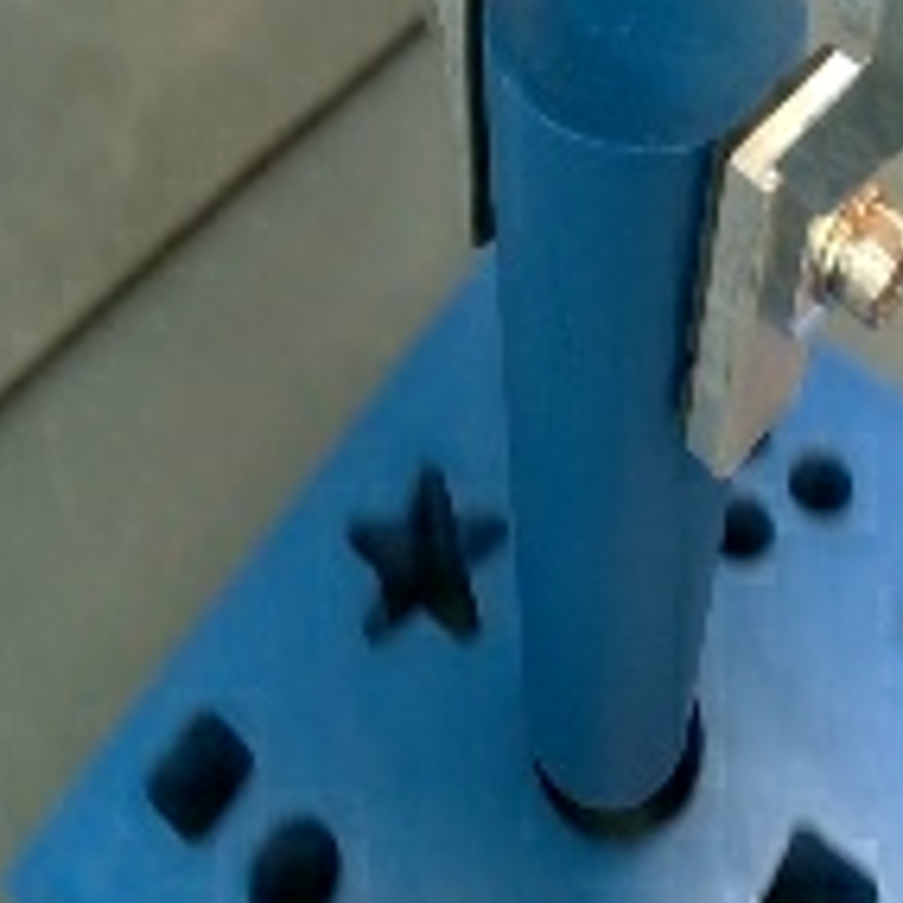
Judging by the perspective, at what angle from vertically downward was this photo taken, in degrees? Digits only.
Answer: 38
